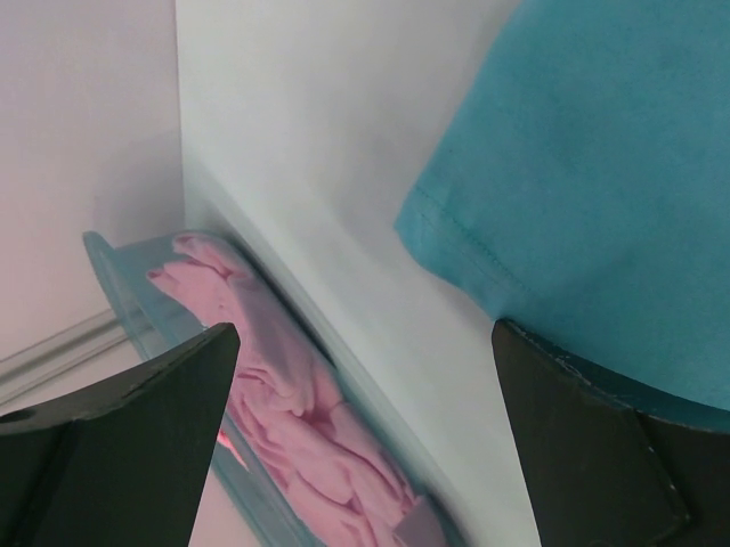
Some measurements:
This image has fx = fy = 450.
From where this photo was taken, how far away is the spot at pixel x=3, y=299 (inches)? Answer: 12.7 inches
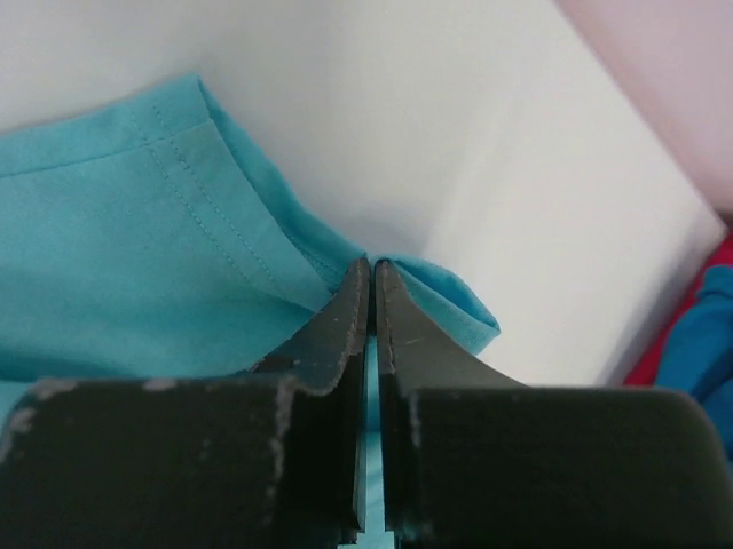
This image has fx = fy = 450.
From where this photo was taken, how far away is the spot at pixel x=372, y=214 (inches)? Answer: 7.7 inches
